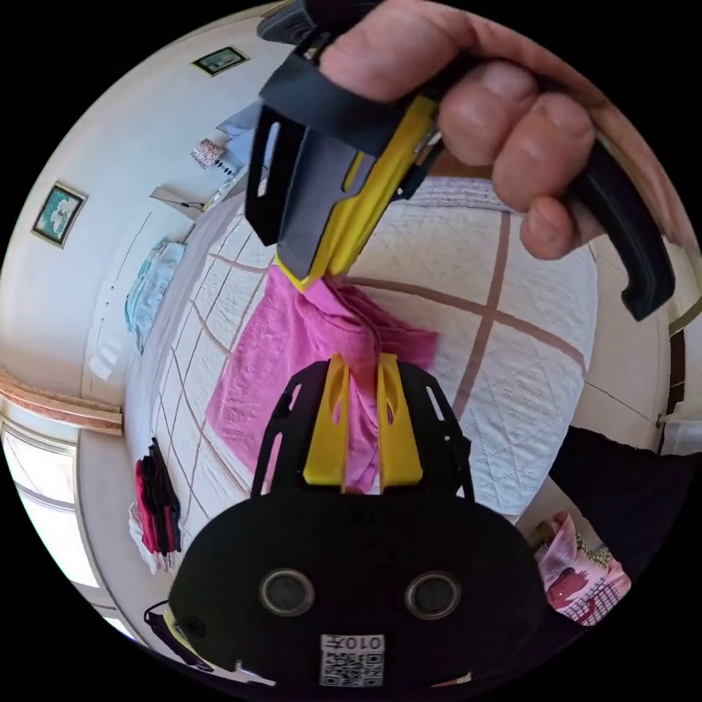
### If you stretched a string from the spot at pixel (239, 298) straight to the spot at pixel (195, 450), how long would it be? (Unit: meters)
0.517

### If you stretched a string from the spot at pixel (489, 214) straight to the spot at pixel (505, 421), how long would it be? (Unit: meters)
0.364

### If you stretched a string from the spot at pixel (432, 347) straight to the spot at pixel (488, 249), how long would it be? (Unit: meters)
0.203

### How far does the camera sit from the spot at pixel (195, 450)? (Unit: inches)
19.9

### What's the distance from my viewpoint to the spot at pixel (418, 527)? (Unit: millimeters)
42

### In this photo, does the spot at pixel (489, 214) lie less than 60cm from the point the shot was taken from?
yes

